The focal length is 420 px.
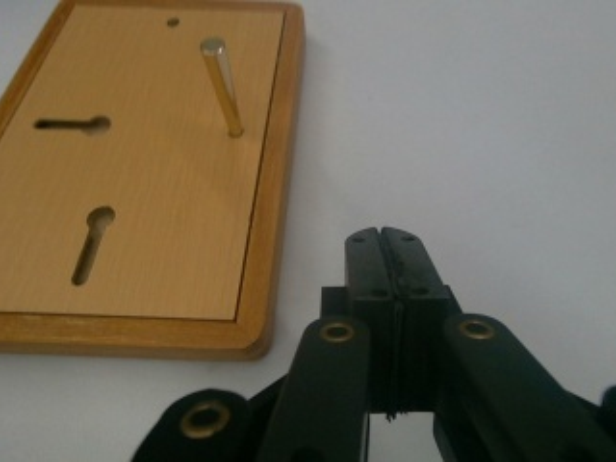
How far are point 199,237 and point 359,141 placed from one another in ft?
0.280

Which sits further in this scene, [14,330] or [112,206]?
[112,206]

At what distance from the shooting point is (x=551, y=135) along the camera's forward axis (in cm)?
18.8

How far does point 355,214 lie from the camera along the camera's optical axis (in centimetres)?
17.4

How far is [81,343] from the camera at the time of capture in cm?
13.9

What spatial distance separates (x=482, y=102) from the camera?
199mm

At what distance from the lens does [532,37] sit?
220mm

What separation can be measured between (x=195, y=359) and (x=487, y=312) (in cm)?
10.6

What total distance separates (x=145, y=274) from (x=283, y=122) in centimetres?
8.0

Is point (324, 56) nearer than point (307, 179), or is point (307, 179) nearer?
point (307, 179)

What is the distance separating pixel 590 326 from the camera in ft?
0.478

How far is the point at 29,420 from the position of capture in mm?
145

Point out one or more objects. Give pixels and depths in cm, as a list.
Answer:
- thin upright metal pin [222,85]: 14.7 cm

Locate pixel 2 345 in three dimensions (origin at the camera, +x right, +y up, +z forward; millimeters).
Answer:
(-99, -38, 145)

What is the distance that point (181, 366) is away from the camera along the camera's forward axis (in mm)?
150

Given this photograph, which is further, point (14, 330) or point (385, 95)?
point (385, 95)

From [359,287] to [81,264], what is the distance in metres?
0.113

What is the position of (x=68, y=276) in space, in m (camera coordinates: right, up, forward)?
(-0.081, -0.015, 0.148)
